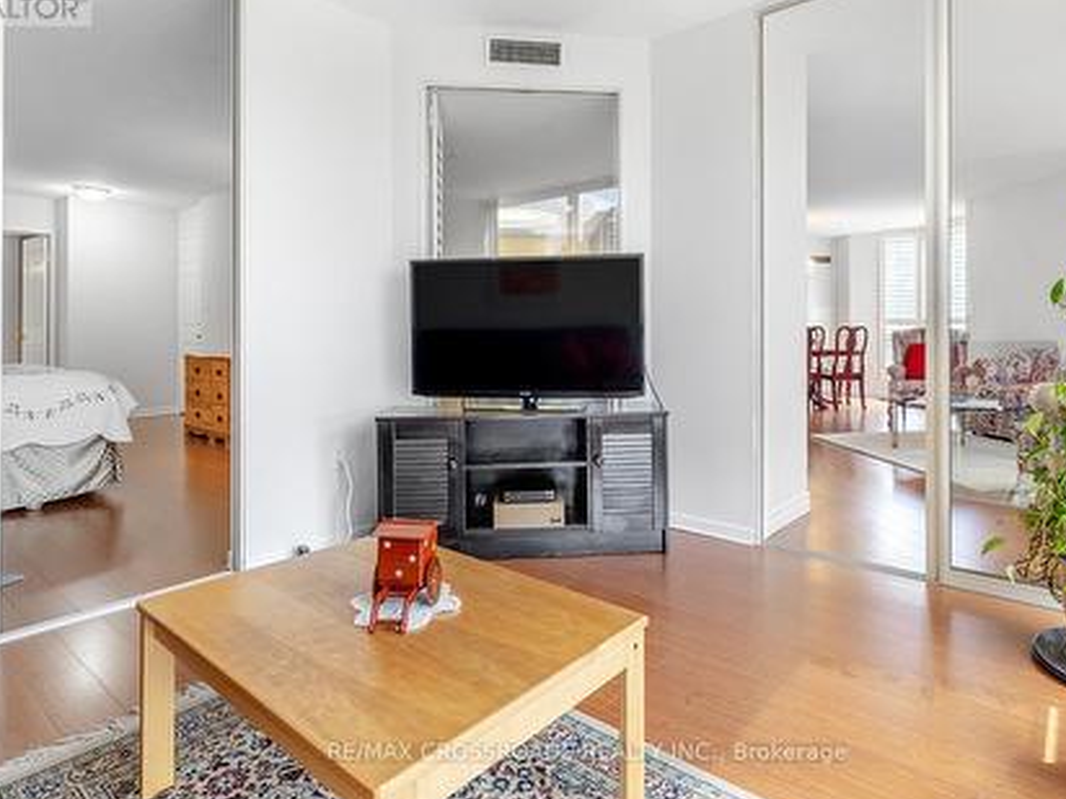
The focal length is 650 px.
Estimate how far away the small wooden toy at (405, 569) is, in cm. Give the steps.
Edge pixels: (412, 519), (402, 633)
Actual size ≈ 24.8 cm
Size in the image = √((412 − 402)² + (633 − 519)²) = 114 px
Depth = focal length × actual size / size in the image = 650 × 24.8 / 114 = 141.4 cm
